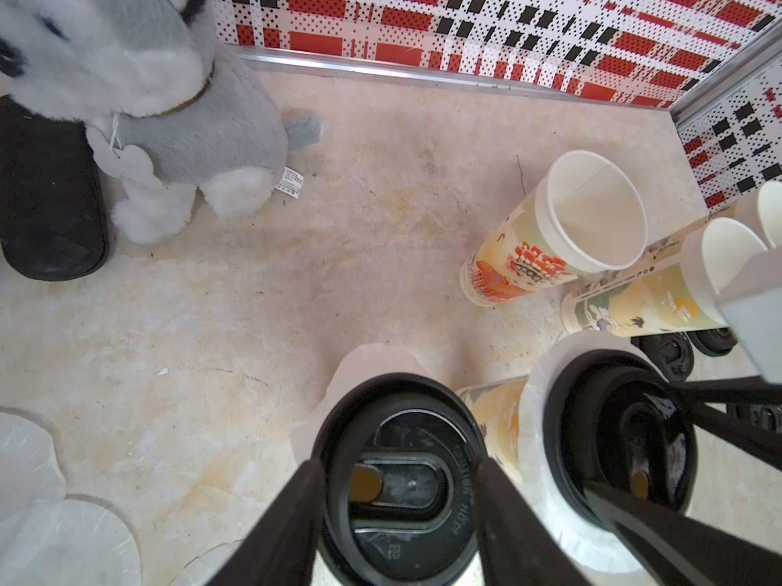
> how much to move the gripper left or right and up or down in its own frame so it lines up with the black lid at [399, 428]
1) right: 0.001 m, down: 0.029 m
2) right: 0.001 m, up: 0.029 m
1) right: 0.001 m, down: 0.029 m
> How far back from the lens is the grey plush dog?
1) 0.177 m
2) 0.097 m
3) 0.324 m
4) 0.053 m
1) 0.177 m
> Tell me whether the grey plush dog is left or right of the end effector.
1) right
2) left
2) left
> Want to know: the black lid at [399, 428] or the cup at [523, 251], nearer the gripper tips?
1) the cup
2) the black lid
2) the black lid
